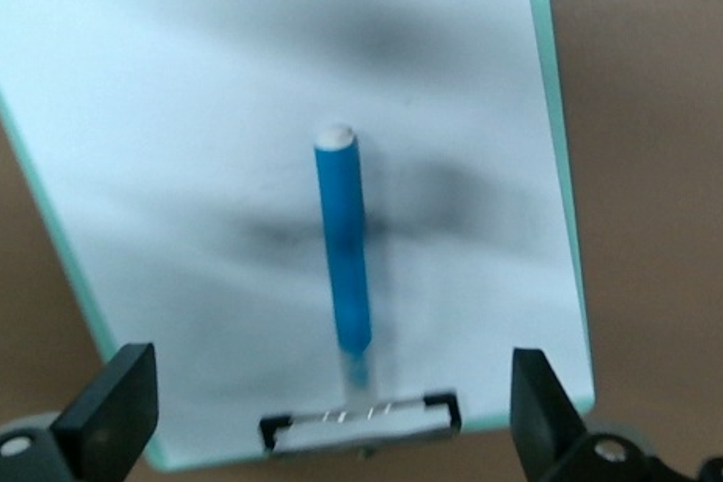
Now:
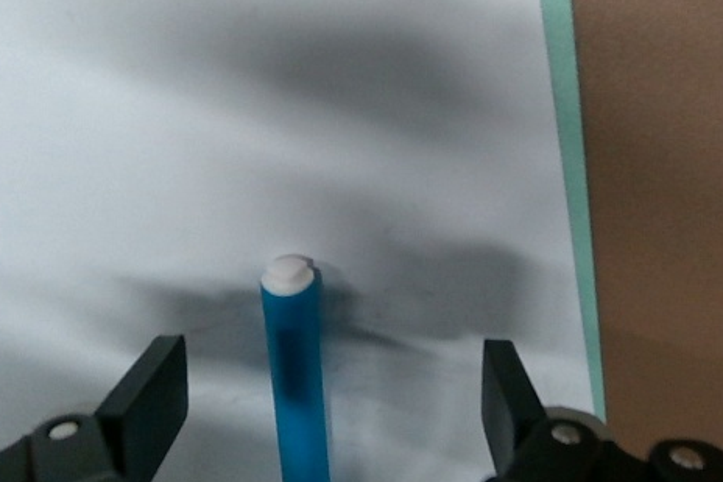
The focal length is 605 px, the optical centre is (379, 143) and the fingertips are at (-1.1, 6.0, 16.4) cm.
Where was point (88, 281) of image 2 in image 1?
[169, 178]
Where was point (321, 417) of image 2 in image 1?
[363, 269]
